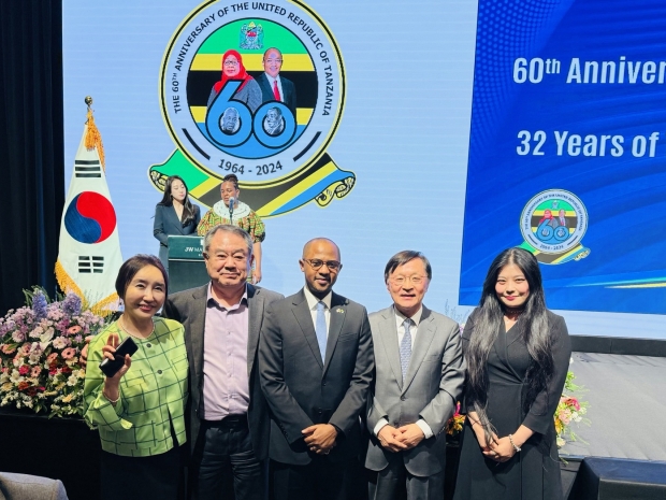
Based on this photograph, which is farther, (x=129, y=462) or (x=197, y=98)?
(x=197, y=98)

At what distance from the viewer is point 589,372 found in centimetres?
398

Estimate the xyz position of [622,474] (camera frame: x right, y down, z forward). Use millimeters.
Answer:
(1022, 792, 1788)

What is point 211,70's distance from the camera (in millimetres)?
4477

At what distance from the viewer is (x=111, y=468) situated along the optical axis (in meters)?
1.68

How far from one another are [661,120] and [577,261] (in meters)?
1.32

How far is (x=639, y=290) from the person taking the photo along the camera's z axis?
432cm

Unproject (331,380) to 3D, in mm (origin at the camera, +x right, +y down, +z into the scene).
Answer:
(-6, 460, 1792)

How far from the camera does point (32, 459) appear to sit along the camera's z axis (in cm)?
221

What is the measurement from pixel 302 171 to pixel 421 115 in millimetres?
1134

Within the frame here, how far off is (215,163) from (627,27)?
11.9 feet

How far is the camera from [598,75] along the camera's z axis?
4184 millimetres

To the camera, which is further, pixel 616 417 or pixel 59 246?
pixel 59 246

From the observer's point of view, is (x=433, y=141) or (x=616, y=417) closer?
(x=616, y=417)

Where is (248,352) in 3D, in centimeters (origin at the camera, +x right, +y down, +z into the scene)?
(-30, 37, 181)

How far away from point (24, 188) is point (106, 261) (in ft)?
4.02

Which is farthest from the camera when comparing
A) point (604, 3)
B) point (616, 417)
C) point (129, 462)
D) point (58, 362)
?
point (604, 3)

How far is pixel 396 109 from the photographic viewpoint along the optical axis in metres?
4.35

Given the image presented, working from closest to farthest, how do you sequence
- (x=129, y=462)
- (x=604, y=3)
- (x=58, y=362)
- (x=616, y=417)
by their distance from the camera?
(x=129, y=462) < (x=58, y=362) < (x=616, y=417) < (x=604, y=3)

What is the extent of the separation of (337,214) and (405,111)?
106 centimetres

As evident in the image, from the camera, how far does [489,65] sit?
423cm

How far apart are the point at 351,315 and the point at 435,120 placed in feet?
9.64

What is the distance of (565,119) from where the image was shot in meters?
4.23
